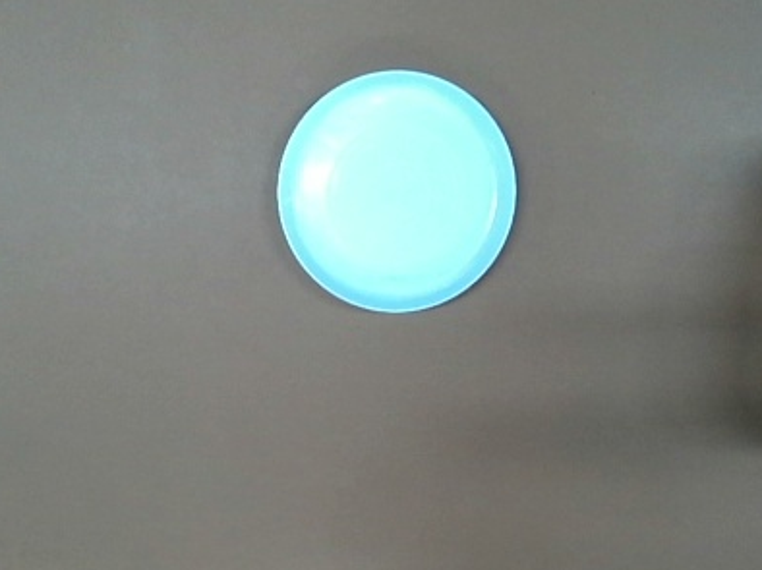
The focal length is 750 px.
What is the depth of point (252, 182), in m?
0.603
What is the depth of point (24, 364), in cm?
63.4
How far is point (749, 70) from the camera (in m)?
0.575
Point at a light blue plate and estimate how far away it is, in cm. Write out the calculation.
Position in the image: (397, 172)
Opposite edges: (397, 72), (397, 312)
Size in the image = 312 − 72 = 240 px
Real size ≈ 18.6 cm
Depth = focal length × real size / size in the image = 750 × 18.6 / 240 = 58.1 cm
